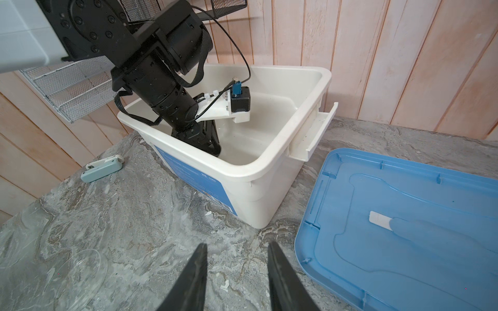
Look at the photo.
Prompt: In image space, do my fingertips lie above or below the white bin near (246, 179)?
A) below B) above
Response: A) below

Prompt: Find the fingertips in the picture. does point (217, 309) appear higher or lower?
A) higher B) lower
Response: B) lower

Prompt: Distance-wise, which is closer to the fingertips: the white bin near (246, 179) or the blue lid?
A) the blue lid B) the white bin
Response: B) the white bin

